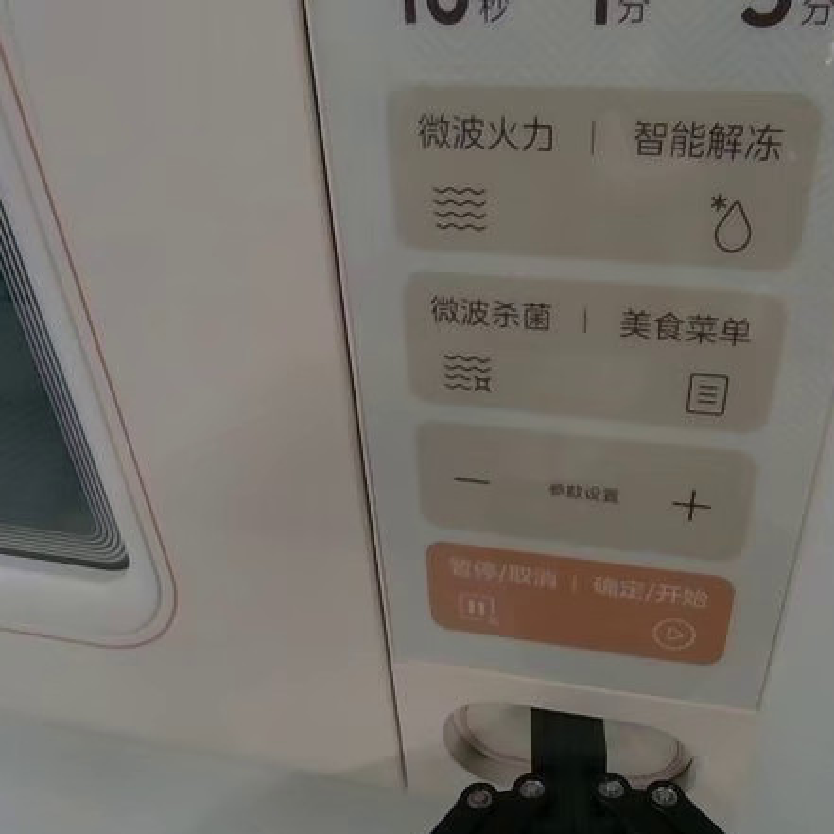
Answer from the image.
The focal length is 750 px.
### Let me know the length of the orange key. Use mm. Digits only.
58

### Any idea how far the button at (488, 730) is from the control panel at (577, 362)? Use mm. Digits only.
96

